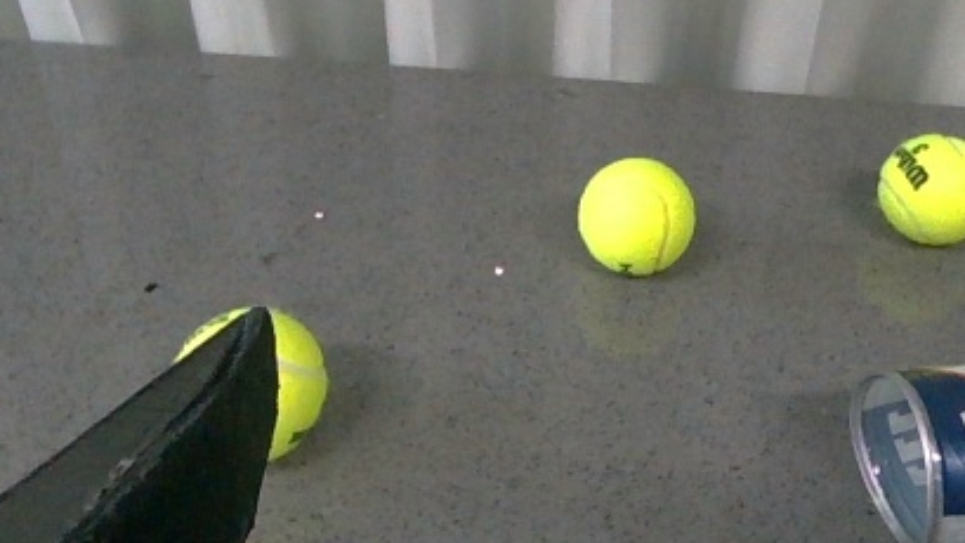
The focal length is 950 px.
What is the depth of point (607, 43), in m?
0.745
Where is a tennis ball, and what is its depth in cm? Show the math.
Location: (633, 204)
Opposite edges: (637, 159), (637, 275)
Span in pixels = 275 - 159 = 116 px
True span ~ 6.6 cm
Depth = focal length * true span / span in pixels = 950 * 6.6 / 116 = 54.1 cm
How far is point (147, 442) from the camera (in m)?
0.077
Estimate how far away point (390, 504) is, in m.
0.409
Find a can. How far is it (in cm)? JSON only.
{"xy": [954, 445], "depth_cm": 37.3}
